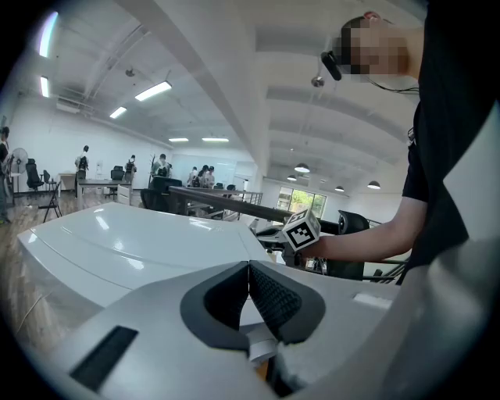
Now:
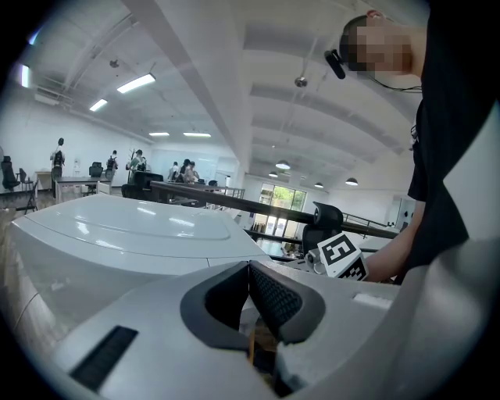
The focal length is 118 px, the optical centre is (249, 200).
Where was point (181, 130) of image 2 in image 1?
[200, 136]
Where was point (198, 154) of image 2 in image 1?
[217, 158]
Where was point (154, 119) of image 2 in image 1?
[173, 126]
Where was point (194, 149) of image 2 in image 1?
[213, 154]
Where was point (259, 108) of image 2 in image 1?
[276, 111]
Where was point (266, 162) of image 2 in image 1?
[285, 165]
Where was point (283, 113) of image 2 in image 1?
[301, 115]
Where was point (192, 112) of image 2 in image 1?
[210, 117]
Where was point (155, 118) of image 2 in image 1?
[174, 124]
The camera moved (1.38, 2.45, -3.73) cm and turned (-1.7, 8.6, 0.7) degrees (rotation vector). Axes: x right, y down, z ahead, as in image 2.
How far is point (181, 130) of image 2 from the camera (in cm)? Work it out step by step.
Match in image 1: (200, 136)
Lens distortion: too large to triangulate
Depth ≈ 440.5 cm
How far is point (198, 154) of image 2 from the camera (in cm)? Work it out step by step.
Match in image 1: (217, 158)
Lens distortion: small
Corrected for the turn = (217, 158) rotated by (1.7, -8.6, -0.7) degrees = (196, 152)
Shift in x = 196 - 198 = -2 px, too small to triangulate
Depth ≈ 484.0 cm
